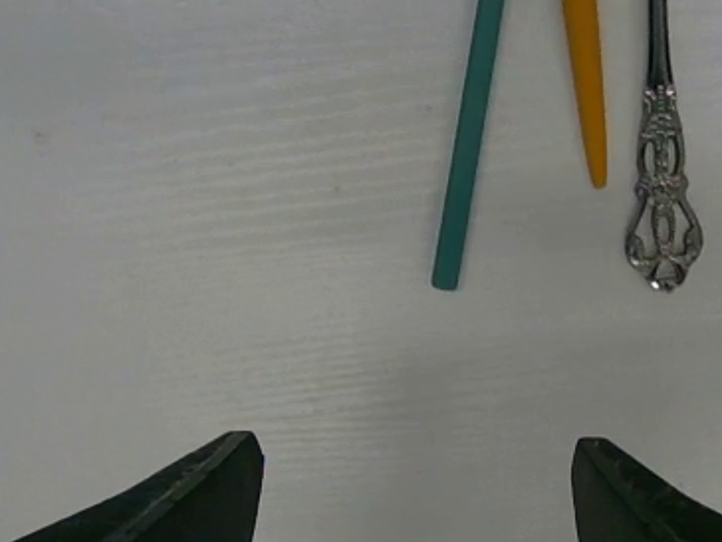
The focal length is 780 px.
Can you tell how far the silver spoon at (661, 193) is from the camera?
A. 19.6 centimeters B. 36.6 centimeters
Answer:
A
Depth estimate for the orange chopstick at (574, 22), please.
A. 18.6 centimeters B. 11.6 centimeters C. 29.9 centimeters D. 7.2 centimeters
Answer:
A
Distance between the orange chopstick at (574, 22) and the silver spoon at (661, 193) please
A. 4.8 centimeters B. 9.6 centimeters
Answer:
A
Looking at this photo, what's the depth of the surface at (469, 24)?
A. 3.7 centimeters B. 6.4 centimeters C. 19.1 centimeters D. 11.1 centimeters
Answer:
C
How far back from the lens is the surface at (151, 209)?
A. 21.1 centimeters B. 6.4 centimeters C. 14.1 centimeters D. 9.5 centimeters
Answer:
A
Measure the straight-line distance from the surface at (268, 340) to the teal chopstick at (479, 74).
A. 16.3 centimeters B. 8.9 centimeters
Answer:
B
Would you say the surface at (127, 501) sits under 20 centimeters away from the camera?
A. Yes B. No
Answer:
A
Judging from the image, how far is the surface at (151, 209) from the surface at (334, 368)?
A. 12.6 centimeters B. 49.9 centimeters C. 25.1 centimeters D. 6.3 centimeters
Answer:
D
